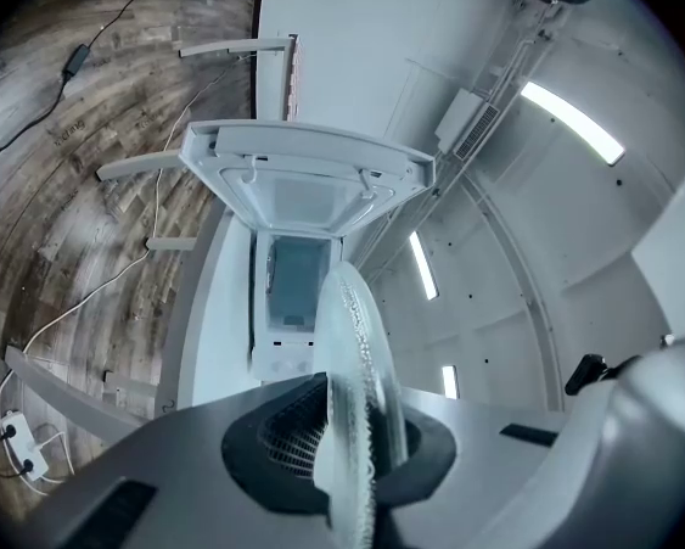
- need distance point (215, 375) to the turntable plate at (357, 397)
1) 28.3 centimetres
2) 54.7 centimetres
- 1) 28.3 centimetres
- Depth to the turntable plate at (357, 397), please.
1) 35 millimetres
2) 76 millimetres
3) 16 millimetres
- 2) 76 millimetres
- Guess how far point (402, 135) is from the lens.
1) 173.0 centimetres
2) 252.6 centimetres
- 2) 252.6 centimetres
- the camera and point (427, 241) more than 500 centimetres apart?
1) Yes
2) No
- 2) No
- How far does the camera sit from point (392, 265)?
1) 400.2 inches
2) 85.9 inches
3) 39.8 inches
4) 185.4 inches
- 4) 185.4 inches
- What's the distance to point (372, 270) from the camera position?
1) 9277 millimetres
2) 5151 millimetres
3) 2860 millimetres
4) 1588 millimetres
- 2) 5151 millimetres
